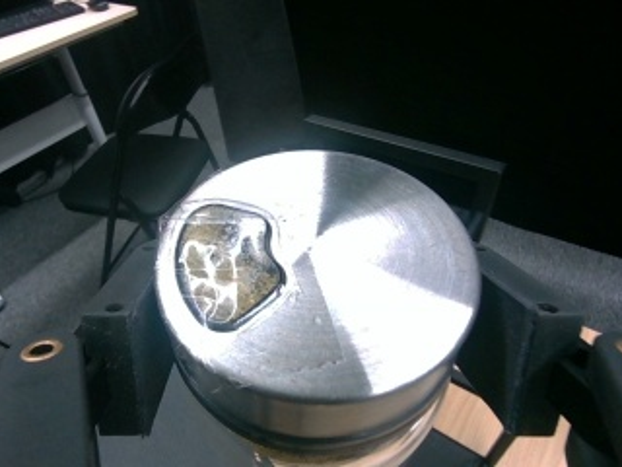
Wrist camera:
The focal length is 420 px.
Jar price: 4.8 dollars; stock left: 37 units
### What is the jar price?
4.8 dollars

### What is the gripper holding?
A jar with a metal lid

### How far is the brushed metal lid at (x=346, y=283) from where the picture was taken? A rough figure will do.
roughly 77 mm

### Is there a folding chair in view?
Yes, there is a black folding chair on the left.

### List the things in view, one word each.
Jar, lid, gripper, chair, desk, keyboard, carpet

